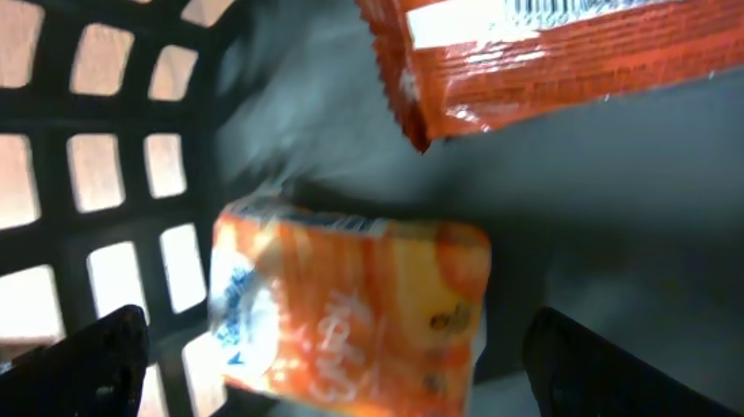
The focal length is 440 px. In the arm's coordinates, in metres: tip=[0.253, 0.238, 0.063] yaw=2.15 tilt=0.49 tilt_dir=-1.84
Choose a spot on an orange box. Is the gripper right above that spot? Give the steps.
Orange box: pixel (350, 306)
Where the gripper would land: (346, 312)
Error right in the image ≈ 0.001 m
Error up in the image ≈ 0.002 m
Image right, in the arm's axes = (cos(yaw), sin(yaw)) = (cos(2.15), sin(2.15)) = (-0.547, 0.837)
Image up, in the arm's axes = (-sin(yaw), cos(yaw)) = (-0.837, -0.547)
Move = error right × image right + error up × image up = 0.001 × (-0.547, 0.837) + 0.002 × (-0.837, -0.547) = (-0.002, 0.000) m
Target = tip + move = (0.253, 0.238) + (-0.002, 0.000) = (0.251, 0.238) m
Length of the move = √((-0.002)² + 0.000²) = 0.002 m
Lined up (within 0.02 m)? 0.002 < 0.02, so yes
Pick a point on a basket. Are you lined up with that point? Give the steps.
Basket: pixel (60, 165)
Where the gripper would land: (346, 312)
Error right in the image ≈ -0.065 m
Error up in the image ≈ 0.035 m
Image right, in the arm's axes = (cos(yaw), sin(yaw)) = (cos(2.15), sin(2.15)) = (-0.547, 0.837)
Image up, in the arm's axes = (-sin(yaw), cos(yaw)) = (-0.837, -0.547)
Move = error right × image right + error up × image up = -0.065 × (-0.547, 0.837) + 0.035 × (-0.837, -0.547) = (0.006, -0.074) m
Target = tip + move = (0.253, 0.238) + (0.006, -0.074) = (0.259, 0.164) m
Length of the move = √(0.006² + (-0.074)²) = 0.074 m
Lined up (within 0.02 m)? 0.074 ≥ 0.02, so no
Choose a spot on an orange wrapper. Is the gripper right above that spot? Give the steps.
Orange wrapper: pixel (533, 27)
Where the gripper would land: (346, 312)
Error right in the image ≈ 0.038 m
Error up in the image ≈ 0.066 m
Image right, in the arm's axes = (cos(yaw), sin(yaw)) = (cos(2.15), sin(2.15)) = (-0.547, 0.837)
Image up, in the arm's axes = (-sin(yaw), cos(yaw)) = (-0.837, -0.547)
Move = error right × image right + error up × image up = 0.038 × (-0.547, 0.837) + 0.066 × (-0.837, -0.547) = (-0.076, -0.004) m
Target = tip + move = (0.253, 0.238) + (-0.076, -0.004) = (0.177, 0.234) m
Length of the move = √((-0.076)² + (-0.004)²) = 0.076 m
Lined up (within 0.02 m)? 0.076 ≥ 0.02, so no
